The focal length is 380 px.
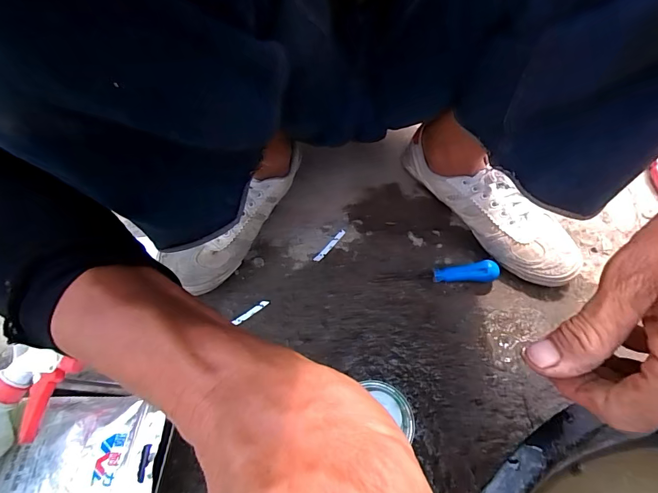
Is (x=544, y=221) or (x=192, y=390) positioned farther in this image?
(x=544, y=221)

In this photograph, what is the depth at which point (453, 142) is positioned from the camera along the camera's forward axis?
0.45 m

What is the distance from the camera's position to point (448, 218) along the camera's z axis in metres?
0.53

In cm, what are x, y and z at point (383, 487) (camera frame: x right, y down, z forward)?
(1.5, 6.5, 10.3)

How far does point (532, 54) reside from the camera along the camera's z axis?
0.691 feet

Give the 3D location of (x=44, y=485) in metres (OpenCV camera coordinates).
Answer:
(-0.238, 0.201, 0.322)

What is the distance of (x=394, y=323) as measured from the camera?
450 millimetres

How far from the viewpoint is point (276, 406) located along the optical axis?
0.12 metres

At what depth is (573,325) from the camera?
186 mm

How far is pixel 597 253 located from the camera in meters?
0.50

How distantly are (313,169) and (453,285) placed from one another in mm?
254

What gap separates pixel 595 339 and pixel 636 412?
0.03 metres

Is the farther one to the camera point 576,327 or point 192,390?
point 576,327

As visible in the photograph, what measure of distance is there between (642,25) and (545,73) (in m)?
0.05

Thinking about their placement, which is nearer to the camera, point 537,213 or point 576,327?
point 576,327

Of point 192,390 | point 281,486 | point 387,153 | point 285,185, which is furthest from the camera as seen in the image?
point 387,153

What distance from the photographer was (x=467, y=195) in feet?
1.54

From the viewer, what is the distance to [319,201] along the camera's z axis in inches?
21.26

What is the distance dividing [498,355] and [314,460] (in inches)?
14.86

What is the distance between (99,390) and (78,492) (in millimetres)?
89

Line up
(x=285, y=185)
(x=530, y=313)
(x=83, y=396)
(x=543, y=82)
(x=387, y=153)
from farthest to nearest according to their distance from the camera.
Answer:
(x=387, y=153), (x=285, y=185), (x=530, y=313), (x=83, y=396), (x=543, y=82)

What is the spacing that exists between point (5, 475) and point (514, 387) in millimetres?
490

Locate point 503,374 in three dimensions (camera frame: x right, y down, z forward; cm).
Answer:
(19.1, 14.0, 41.9)
